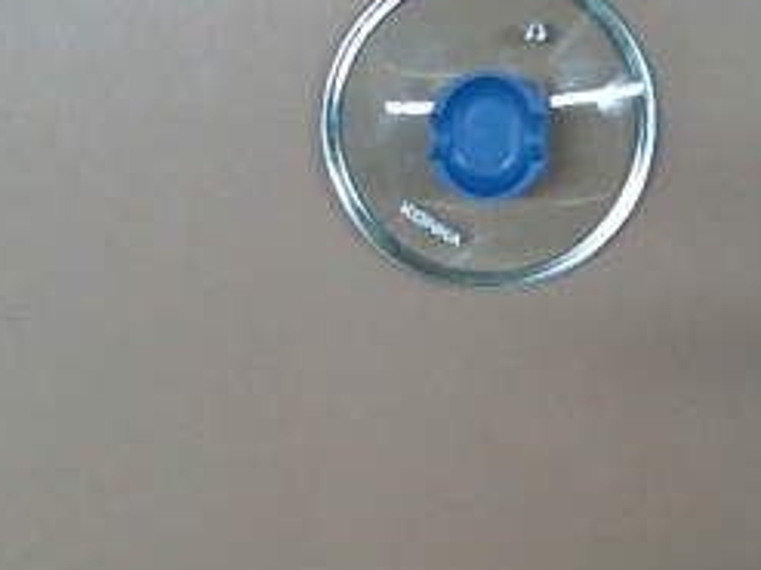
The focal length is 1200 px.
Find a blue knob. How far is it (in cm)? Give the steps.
Location: (491, 121)
Edge pixels: (489, 72), (489, 198)
Span in the image = 198 − 72 = 126 px
Real span ≈ 6.0 cm
Distance = focal length × real span ÷ span in the image = 1200 × 6.0 ÷ 126 = 57.1 cm
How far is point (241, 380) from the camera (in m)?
0.656
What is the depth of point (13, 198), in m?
0.641
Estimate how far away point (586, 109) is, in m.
0.620
